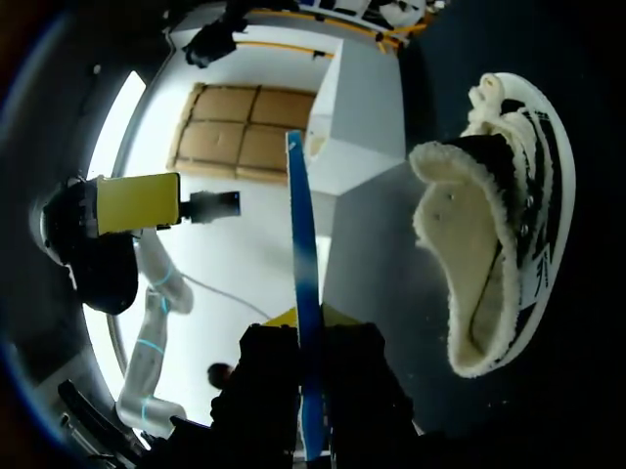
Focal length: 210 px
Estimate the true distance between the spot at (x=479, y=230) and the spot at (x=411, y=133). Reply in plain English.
Measured in 3D, the distance from the spot at (x=479, y=230) to the spot at (x=411, y=133) is 254 millimeters.
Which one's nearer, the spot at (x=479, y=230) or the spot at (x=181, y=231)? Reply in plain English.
Weighing the spot at (x=479, y=230) against the spot at (x=181, y=231) for camera distance, the nearer is the spot at (x=479, y=230).
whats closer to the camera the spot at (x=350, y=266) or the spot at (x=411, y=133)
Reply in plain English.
The spot at (x=350, y=266) and the spot at (x=411, y=133) differ in depth, and the closer of them is the spot at (x=411, y=133).
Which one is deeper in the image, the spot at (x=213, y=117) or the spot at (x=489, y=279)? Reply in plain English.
Comparing the spot at (x=489, y=279) with the spot at (x=213, y=117), the object at greater depth is the spot at (x=213, y=117).
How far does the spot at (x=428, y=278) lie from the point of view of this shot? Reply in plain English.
The distance from the camera to the spot at (x=428, y=278) is 237 millimeters.
